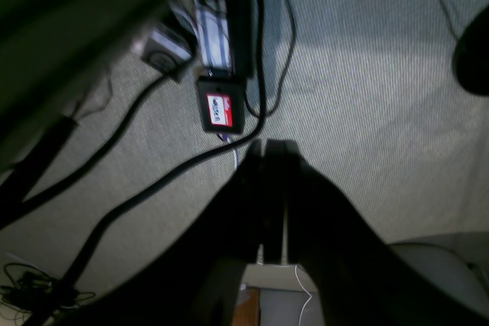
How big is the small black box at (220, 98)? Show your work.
True span ≈ 12.4 cm
Endpoints: (220, 77), (220, 132)
Span in pixels = 132 - 77 = 55 px
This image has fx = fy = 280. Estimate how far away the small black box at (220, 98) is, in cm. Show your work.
Depth = focal length * true span / span in pixels = 280 * 12.4 / 55 = 63.1 cm
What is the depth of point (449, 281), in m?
0.99
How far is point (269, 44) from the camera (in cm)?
60.8
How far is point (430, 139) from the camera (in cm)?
75.9
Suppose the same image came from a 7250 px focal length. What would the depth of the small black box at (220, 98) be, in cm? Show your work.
Depth = focal length * true span / span in pixels = 7250 * 12.4 / 55 = 1634.5 cm
